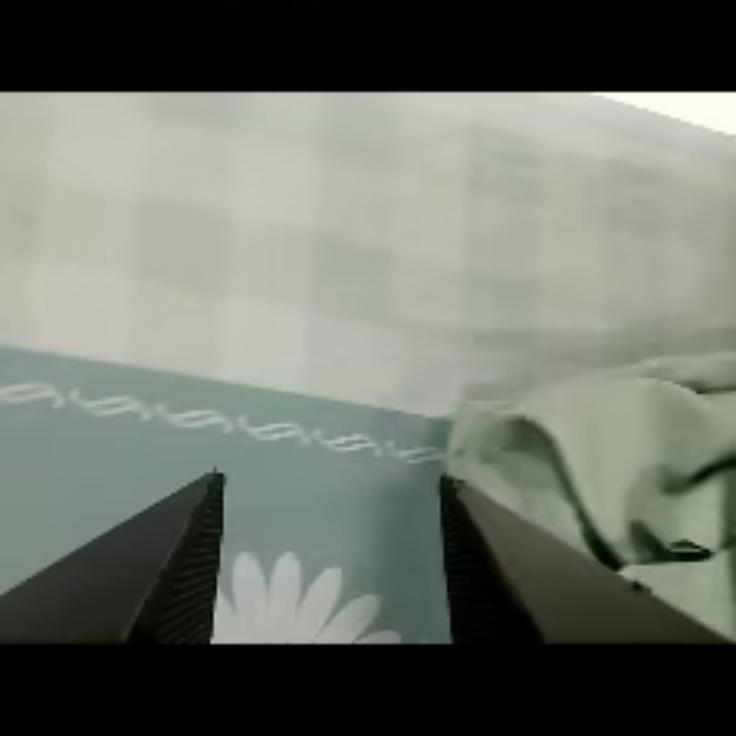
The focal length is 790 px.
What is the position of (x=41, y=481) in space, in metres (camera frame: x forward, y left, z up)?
(0.311, 0.119, -0.040)

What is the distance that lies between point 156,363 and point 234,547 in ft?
0.276

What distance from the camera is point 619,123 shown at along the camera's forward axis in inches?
16.65

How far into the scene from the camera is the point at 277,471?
0.341 meters

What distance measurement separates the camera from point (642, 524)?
0.393 m

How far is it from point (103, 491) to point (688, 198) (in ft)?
1.110

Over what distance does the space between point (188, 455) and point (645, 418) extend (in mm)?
231

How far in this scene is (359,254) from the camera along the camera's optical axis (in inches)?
14.41

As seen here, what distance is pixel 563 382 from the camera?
39.0 cm

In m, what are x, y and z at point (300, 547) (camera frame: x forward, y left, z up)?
(0.339, 0.018, -0.072)

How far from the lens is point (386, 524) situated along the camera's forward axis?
35.3cm

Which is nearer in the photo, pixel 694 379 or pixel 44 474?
pixel 44 474

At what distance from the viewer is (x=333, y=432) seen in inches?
13.82

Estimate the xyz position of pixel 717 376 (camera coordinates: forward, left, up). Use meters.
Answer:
(0.420, -0.199, 0.002)

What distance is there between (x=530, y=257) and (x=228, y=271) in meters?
0.152

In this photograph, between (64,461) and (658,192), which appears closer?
(64,461)

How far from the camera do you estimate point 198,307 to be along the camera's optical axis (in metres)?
0.340

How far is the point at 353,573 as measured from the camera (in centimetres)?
34.5

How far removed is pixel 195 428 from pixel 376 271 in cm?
11.1

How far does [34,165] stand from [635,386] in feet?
0.990
